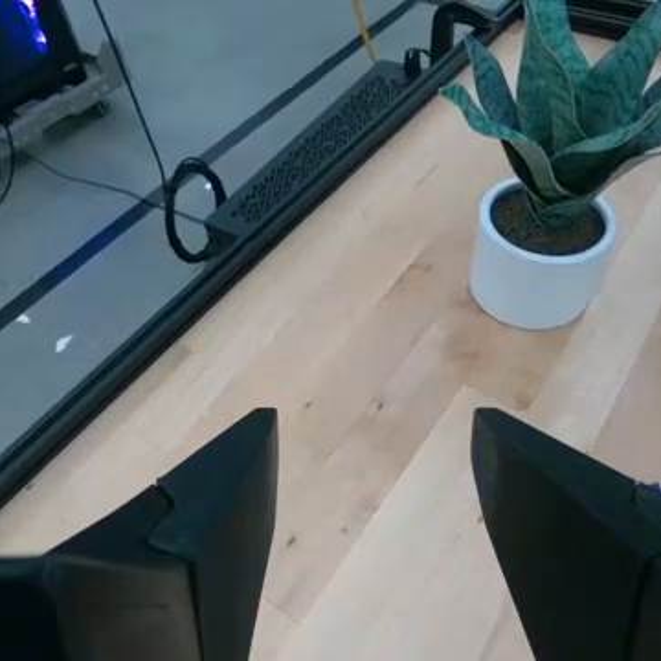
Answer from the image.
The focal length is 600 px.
Which direction and how far sideways to align the fingertips with the white pot at column 542, row 259?
A) left 0.134 metres B) right 0.134 metres
Answer: B) right 0.134 metres
What's the forward offset of the white pot at column 542, row 259 from the fingertips along the tool axis?
A) 0.181 metres B) 0.296 metres
Answer: B) 0.296 metres
